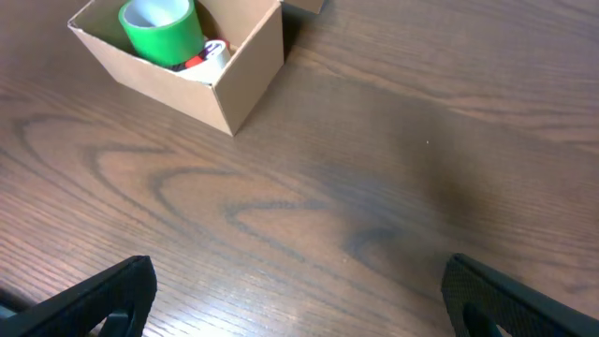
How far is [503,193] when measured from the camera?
34.7cm

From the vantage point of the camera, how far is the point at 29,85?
412 millimetres

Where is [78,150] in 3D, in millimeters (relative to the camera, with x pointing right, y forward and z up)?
(-270, 372, 21)

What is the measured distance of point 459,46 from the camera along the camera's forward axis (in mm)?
437

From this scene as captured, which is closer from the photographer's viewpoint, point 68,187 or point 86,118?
point 68,187

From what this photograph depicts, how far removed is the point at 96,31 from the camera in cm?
34.4

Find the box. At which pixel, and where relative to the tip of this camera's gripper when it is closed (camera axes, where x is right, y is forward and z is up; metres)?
(238, 80), offset (-0.061, 0.222, 0.126)

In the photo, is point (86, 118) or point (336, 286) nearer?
point (336, 286)

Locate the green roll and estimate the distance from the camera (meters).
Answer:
(161, 30), 0.337 meters

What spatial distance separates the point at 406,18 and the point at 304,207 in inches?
13.23

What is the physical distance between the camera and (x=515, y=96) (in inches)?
15.78

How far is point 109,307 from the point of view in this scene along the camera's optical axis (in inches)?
2.96

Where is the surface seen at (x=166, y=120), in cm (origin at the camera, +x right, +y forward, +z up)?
(-16.7, 38.8, 6.0)

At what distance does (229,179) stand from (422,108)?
26.1 centimetres

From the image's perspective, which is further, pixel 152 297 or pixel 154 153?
pixel 154 153

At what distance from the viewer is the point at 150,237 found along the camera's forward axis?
12.97 inches

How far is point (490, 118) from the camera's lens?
1.272 ft

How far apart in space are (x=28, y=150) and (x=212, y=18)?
11.42 inches

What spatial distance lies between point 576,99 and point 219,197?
477 mm
